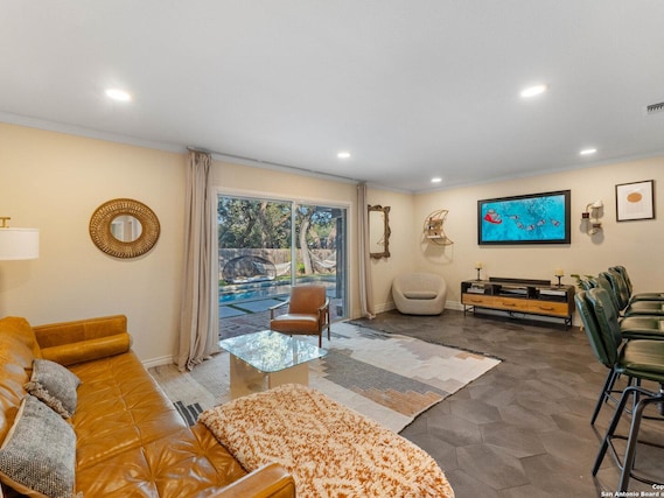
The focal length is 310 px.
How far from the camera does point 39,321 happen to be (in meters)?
2.79

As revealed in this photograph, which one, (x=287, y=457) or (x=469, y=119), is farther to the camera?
(x=469, y=119)

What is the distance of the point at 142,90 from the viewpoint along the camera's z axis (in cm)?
232

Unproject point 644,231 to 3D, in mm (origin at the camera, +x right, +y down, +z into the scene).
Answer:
(4303, -240, 4270)

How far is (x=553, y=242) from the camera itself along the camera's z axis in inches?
198

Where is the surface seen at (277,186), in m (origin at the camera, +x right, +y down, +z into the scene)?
(-0.81, -0.93, 4.52)

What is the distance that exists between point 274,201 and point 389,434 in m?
3.72

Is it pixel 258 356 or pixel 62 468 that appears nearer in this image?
pixel 62 468

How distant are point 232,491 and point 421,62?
7.96 ft

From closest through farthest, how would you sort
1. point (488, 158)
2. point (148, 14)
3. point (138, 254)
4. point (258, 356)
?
1. point (148, 14)
2. point (258, 356)
3. point (138, 254)
4. point (488, 158)

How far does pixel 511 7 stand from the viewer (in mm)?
1575

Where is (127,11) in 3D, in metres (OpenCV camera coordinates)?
(-1.05, -1.22, 1.56)

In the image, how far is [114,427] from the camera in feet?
5.15

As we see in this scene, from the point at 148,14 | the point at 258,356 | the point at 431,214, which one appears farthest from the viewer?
the point at 431,214

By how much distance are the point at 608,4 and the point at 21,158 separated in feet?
14.4

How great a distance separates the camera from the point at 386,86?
7.70 feet

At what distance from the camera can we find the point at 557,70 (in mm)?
2158

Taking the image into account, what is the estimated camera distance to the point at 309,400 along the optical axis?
167 cm

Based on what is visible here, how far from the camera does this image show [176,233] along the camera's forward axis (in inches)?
140

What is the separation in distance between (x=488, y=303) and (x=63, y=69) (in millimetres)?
6032

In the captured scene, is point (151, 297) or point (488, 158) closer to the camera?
point (151, 297)

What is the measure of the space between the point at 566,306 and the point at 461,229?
2.21 meters

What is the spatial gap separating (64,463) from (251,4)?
215 centimetres
